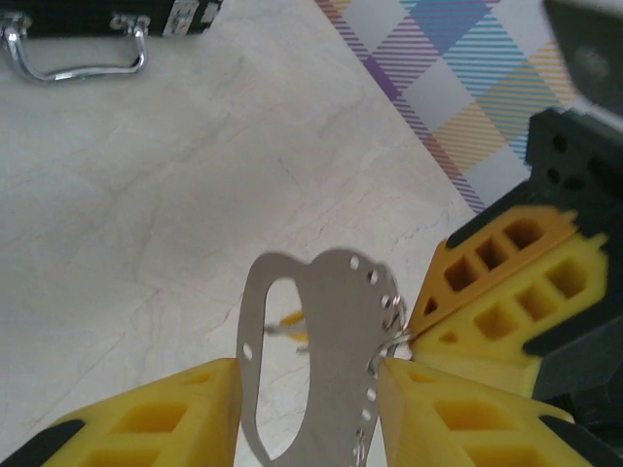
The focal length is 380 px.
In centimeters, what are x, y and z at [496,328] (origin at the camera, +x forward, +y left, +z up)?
(11.9, -6.0, -2.9)

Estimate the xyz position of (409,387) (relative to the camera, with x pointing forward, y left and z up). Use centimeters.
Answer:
(7.4, -2.0, -3.0)

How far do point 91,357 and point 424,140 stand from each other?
616 mm

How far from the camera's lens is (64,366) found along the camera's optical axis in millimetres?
219

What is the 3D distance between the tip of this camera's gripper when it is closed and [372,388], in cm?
4.9

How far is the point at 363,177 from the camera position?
0.470m

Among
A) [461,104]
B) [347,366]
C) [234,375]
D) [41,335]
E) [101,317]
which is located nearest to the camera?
[234,375]

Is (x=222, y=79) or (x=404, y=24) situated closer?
(x=222, y=79)

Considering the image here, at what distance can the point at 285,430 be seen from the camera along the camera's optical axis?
0.908 feet

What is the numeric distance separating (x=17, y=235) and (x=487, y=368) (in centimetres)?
26.4

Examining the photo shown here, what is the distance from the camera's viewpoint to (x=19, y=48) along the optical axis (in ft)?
0.869

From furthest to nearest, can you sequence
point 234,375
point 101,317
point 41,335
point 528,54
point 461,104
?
point 461,104 > point 528,54 > point 101,317 > point 41,335 > point 234,375

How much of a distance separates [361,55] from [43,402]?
67.7 cm

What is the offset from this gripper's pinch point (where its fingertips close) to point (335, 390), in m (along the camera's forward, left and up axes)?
(0.051, -0.010, -0.024)

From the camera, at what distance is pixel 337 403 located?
5.63 inches

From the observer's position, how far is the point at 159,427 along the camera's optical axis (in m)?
0.074

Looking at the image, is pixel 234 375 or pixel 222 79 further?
pixel 222 79

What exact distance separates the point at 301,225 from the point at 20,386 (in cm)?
24.4

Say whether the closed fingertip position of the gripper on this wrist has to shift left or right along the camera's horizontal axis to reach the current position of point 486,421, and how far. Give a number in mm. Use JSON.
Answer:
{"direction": "right", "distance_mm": 32}

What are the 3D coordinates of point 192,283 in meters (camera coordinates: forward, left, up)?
(0.285, 0.085, -0.036)

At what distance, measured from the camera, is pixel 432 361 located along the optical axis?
124 millimetres

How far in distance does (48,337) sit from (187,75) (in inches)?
10.55

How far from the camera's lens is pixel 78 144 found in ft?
0.921

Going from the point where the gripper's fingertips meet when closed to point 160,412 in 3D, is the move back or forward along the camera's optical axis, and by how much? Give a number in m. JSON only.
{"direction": "back", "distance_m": 0.020}

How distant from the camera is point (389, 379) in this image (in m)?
0.082

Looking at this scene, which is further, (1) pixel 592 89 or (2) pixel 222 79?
(2) pixel 222 79

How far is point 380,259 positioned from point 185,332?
229 mm
